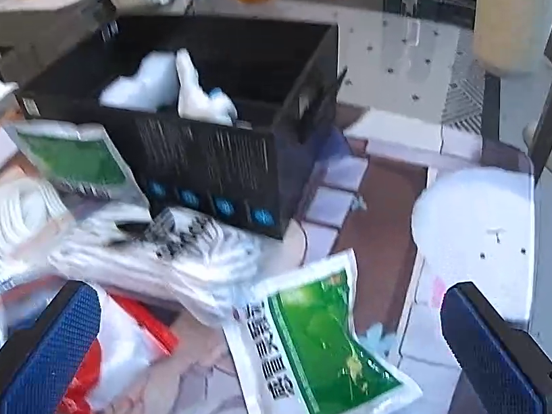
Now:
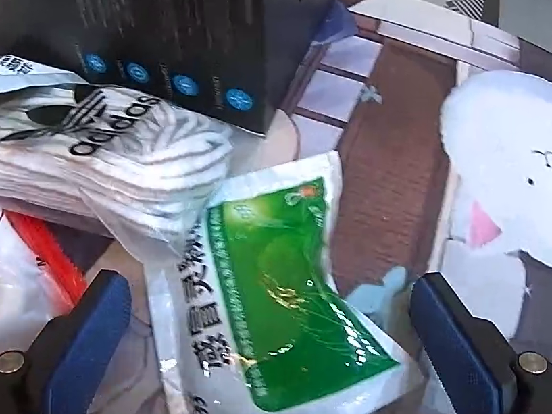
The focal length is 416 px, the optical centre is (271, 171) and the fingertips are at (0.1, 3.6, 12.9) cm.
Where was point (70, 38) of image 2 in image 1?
[138, 171]
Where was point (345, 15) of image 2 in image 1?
[340, 139]
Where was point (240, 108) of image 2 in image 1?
[264, 222]
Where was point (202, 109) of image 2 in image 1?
[238, 223]
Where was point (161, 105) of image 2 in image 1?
[212, 223]
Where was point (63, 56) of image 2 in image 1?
[132, 182]
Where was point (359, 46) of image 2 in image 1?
[351, 165]
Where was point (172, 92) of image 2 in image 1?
[216, 211]
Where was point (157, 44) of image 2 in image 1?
[204, 181]
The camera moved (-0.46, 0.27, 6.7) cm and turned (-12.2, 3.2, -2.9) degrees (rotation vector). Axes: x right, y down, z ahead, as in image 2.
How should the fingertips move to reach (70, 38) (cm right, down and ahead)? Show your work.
In image 1: (138, 171)
Lens distortion: too large to triangulate
Estimated depth ≈ 14.5 cm
Right of the camera ≈ -8.0 cm
Down from the camera ≈ -5.3 cm
From the fingertips = (right, down, depth) - fingertips = (-8.0, -5.3, 14.5) - (0.1, 3.6, 12.9) = (-8.1, -8.9, 1.6) cm
Is that point where the fingertips would close? no
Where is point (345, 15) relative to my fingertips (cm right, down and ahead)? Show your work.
In image 1: (340, 139)
Lens distortion: too large to triangulate
Estimated depth ≈ 20.5 cm
Right of the camera ≈ 3.9 cm
Down from the camera ≈ -8.2 cm
From the fingertips = (right, down, depth) - fingertips = (3.9, -8.2, 20.5) - (0.1, 3.6, 12.9) = (3.8, -11.8, 7.6) cm
Is that point where the fingertips would close? no
